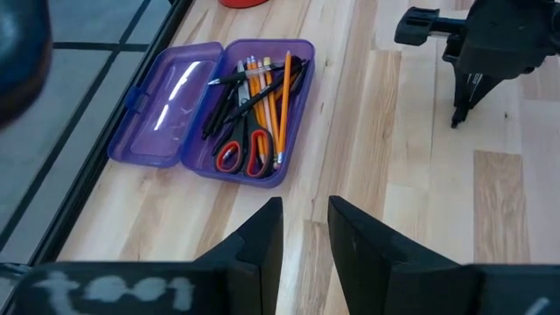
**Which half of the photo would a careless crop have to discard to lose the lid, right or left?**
left

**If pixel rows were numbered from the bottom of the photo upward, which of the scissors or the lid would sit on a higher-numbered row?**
the lid

